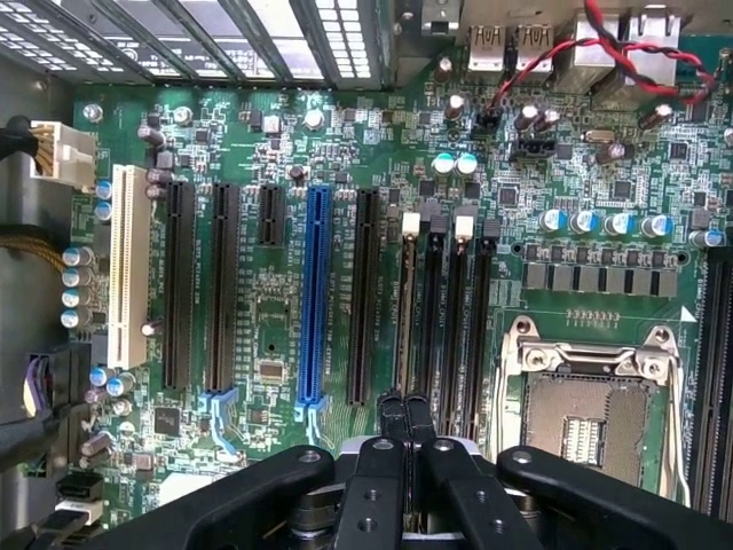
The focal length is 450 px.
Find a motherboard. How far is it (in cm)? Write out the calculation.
Location: (296, 254)
Edge pixels: (68, 298), (708, 270)
Span in pixels = sqrt((708 - 68)**2 + (298 - 270)**2) = 641 px
True span ~ 27.2 cm
Depth = focal length * true span / span in pixels = 450 * 27.2 / 641 = 19.1 cm
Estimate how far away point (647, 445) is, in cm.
18.7
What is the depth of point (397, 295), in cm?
19.3
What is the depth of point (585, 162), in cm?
18.5
